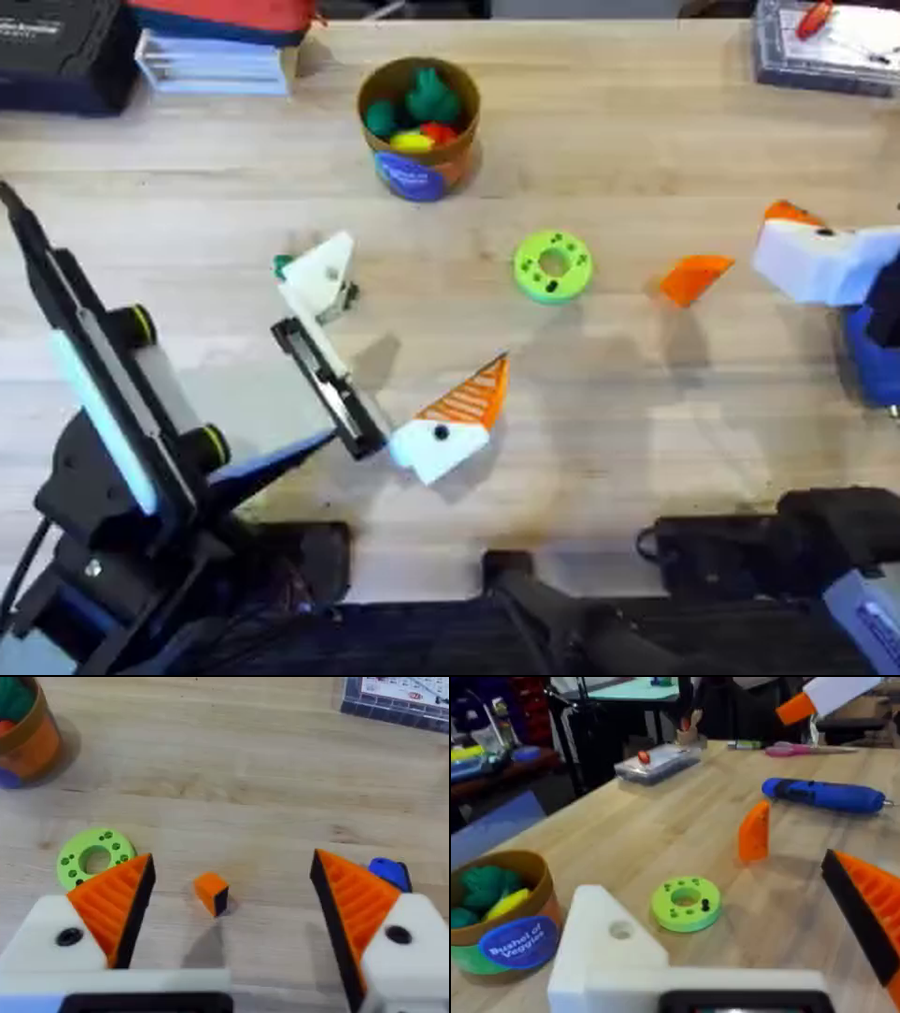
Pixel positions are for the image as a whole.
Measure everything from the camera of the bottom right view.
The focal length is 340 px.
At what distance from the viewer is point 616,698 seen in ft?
6.938

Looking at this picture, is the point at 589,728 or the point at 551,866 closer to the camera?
the point at 551,866

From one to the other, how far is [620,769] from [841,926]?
2.076 ft

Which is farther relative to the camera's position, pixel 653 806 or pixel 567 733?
pixel 567 733

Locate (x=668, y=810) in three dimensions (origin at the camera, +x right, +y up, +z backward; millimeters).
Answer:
(-14, 68, -684)

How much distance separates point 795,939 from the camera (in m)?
0.380

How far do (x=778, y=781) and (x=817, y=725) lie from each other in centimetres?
88.9

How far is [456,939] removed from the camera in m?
0.316

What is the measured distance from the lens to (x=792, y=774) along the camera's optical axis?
75.9cm

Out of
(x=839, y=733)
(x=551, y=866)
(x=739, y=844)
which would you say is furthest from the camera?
(x=839, y=733)

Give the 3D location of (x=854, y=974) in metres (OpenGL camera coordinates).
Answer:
(0.174, -0.126, -0.335)

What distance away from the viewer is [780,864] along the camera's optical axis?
49.4cm

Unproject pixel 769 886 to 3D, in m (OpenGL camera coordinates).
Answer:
(0.125, -0.056, -0.458)

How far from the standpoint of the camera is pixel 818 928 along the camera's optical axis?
389 millimetres

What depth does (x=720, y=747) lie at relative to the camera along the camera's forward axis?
98.1 cm

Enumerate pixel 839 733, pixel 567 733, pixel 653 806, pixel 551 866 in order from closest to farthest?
pixel 551 866
pixel 653 806
pixel 839 733
pixel 567 733

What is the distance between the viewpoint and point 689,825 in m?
0.626

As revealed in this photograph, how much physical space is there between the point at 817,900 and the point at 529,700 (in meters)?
4.013

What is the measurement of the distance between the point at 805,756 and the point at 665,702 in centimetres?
117.2

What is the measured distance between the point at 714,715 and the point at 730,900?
1.500 meters

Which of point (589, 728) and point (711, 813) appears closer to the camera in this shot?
point (711, 813)

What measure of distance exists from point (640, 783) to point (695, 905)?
0.482 metres

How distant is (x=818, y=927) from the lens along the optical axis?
39.0 cm
